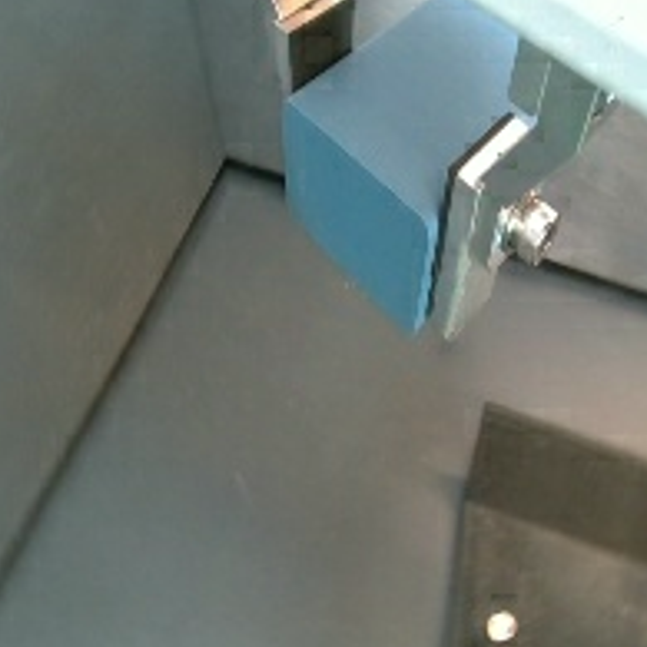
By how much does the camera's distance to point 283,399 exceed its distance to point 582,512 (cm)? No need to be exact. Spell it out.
Five centimetres.
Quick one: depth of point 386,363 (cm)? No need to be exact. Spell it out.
Thirty-two centimetres.
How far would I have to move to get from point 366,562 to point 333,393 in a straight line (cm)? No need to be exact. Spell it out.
Eight centimetres.
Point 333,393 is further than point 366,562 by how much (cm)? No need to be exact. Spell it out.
Five centimetres.
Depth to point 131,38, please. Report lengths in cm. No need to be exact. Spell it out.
Thirty-four centimetres.
